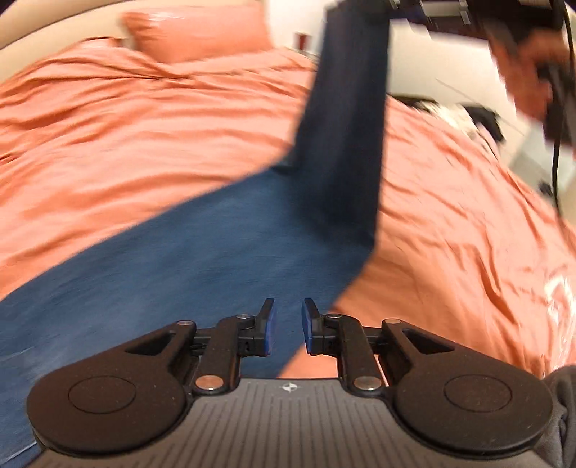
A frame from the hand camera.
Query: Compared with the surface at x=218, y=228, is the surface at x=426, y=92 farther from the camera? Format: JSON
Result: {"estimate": true}
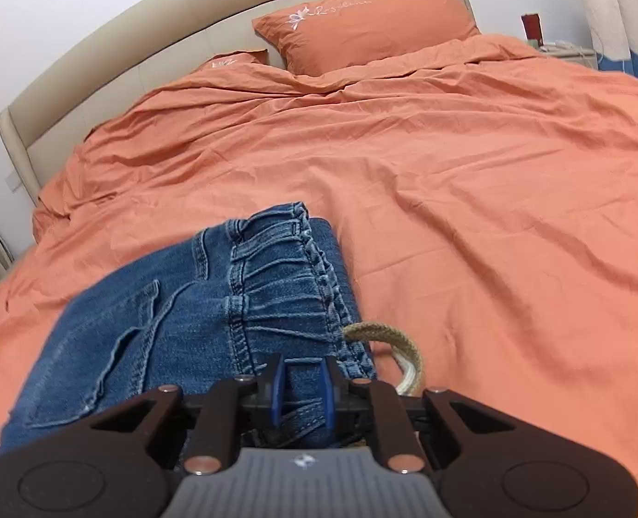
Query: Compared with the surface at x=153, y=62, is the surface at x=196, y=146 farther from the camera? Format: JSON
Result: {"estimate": false}
